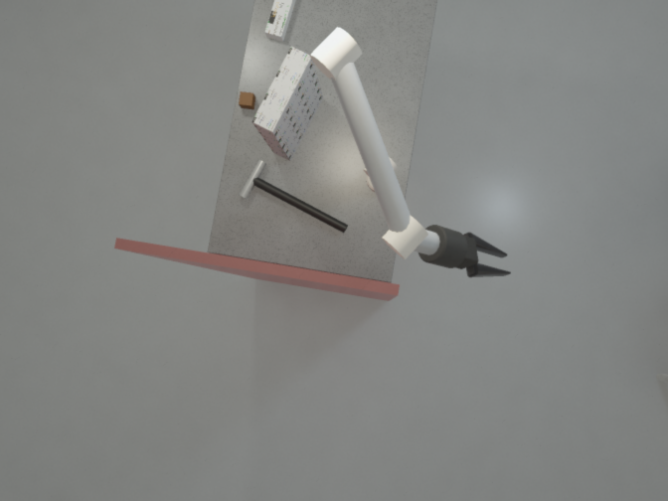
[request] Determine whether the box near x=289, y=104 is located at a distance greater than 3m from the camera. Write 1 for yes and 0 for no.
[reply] 0
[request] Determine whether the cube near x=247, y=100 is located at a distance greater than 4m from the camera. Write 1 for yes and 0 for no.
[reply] 0
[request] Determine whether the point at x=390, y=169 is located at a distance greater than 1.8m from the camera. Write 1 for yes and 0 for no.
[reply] 0
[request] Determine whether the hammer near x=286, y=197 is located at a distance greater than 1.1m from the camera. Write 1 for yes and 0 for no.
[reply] 1
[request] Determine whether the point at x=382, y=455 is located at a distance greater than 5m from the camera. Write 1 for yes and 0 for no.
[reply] 0
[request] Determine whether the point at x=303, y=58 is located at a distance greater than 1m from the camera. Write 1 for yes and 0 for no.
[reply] 1
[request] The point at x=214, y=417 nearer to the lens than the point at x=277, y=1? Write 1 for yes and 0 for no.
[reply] 0
